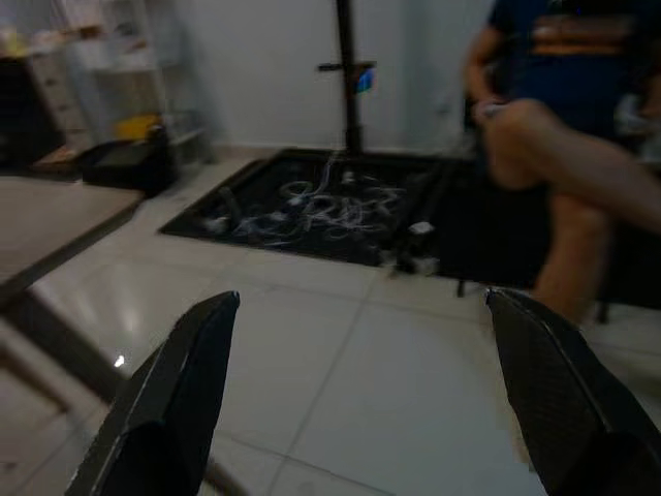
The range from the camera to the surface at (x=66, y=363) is 51.0 centimeters.
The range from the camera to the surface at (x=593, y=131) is 91.4 centimeters.
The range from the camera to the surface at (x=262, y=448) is 89.8 centimeters.
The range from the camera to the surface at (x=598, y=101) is 93.3 centimeters.
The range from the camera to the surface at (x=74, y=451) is 93.8 centimeters.
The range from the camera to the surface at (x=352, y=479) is 83.0 centimeters.
